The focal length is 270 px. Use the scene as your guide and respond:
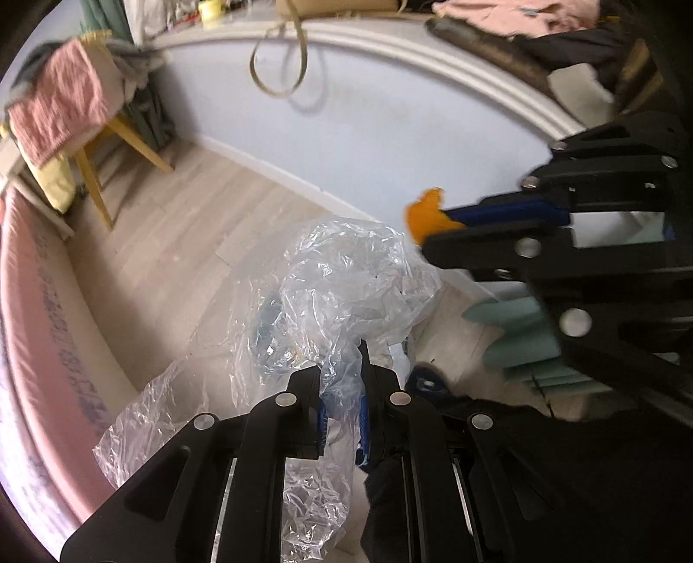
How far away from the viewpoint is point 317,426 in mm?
72

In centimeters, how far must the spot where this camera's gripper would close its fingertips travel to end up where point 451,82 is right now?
42.1

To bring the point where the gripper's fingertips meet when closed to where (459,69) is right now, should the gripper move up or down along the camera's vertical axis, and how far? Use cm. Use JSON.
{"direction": "up", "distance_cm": 33.6}

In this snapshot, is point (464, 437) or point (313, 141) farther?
point (313, 141)

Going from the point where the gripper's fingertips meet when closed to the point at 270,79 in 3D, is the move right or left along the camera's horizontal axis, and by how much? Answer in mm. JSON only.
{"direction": "left", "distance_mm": 175}

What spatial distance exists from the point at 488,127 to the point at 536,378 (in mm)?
620

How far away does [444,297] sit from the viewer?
77.5 centimetres

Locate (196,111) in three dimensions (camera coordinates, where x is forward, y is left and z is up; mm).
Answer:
(775, 580, 676)

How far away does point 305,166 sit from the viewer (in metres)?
0.752

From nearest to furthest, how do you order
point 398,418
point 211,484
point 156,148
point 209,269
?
point 211,484
point 398,418
point 209,269
point 156,148

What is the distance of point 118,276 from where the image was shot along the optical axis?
30.71 inches

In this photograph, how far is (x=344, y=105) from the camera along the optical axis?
47.2 cm

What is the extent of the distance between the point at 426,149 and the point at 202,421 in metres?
0.538

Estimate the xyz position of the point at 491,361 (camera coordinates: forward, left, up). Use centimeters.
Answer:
(67.3, -42.8, -22.7)

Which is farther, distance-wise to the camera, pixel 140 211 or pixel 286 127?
pixel 140 211

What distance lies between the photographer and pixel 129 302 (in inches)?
29.42

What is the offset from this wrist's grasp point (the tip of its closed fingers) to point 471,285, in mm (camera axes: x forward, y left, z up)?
(601, -374, 29)

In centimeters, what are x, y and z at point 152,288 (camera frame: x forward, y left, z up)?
(76.8, 67.6, -1.8)

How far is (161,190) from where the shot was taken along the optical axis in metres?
0.928

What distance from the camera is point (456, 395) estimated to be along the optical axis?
67.3 cm

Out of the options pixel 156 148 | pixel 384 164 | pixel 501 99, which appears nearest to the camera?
pixel 501 99

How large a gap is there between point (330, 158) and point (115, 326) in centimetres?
94.7

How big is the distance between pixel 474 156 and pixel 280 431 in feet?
1.646

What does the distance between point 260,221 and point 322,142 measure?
36.6 cm

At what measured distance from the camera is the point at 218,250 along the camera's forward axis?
0.822 meters

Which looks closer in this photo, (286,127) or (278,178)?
(286,127)

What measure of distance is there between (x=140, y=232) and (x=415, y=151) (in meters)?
1.045
